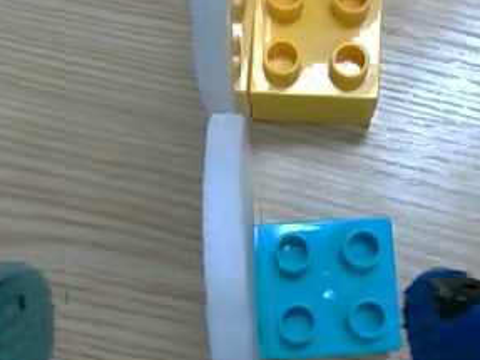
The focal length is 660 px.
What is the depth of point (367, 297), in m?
0.157
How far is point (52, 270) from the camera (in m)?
0.182
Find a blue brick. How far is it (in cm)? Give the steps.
Location: (325, 273)
Opposite edges: (323, 222), (330, 356)
Size in the image = sqrt((330 - 323)**2 + (356 - 222)**2) = 134 px
Physical size ~ 3.2 cm
Distance = focal length * physical size / size in the image = 660 * 3.2 / 134 = 15.8 cm
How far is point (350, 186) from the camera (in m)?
0.182
